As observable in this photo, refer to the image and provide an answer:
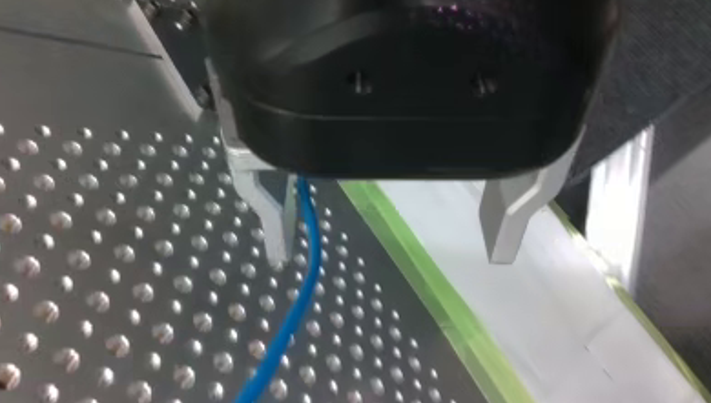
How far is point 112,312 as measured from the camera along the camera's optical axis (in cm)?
21.8

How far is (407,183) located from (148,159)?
0.798 feet

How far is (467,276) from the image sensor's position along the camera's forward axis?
440 millimetres

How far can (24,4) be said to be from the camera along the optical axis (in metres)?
0.30

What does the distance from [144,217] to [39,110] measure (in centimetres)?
7.0

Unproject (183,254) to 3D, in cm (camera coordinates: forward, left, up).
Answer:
(26.1, 8.2, -2.5)

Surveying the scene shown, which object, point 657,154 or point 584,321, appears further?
point 657,154

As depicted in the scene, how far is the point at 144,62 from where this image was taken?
0.34m

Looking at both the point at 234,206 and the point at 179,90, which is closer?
the point at 234,206

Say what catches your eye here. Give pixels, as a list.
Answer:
- blue cable [299, 296]

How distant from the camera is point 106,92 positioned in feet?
0.99

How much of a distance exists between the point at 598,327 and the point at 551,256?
3.56 inches

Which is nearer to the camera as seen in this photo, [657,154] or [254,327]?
[254,327]

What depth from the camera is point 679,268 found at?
0.85 meters

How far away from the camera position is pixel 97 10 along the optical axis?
0.34 m

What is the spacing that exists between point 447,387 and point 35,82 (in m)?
0.27

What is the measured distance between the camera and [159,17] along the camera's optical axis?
1.236ft

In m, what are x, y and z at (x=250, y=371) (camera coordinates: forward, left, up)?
(0.242, 0.046, -0.075)
